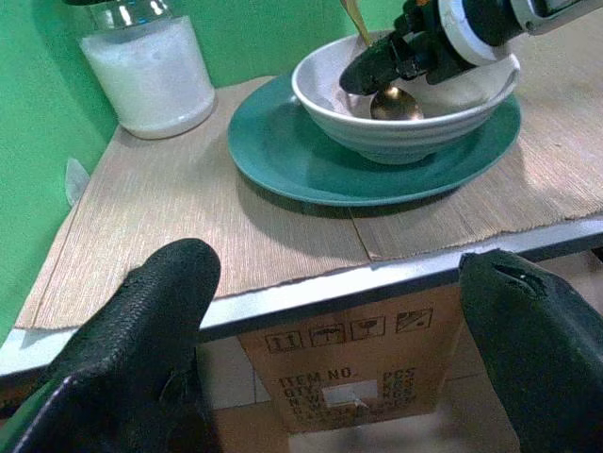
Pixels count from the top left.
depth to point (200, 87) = 408 millimeters
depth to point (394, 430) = 757 millimeters
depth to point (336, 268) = 248 millimeters
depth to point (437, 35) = 228 millimeters
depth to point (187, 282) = 82 millimeters
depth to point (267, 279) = 251 millimeters
